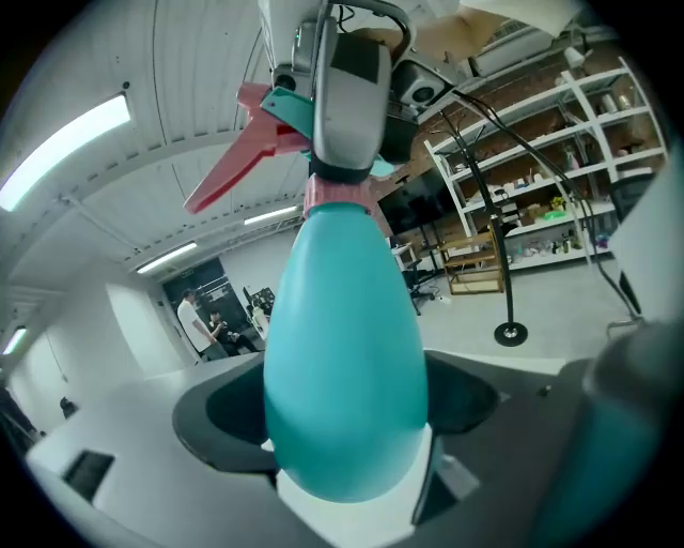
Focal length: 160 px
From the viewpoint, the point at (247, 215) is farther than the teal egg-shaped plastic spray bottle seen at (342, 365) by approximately 3.3 m.
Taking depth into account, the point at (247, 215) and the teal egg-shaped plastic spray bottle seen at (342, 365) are 4.1 m apart.
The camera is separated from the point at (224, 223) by 3.0 m.
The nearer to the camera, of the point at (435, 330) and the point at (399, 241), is the point at (435, 330).
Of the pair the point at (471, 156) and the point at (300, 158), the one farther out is the point at (300, 158).
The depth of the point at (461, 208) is 1.7 m.
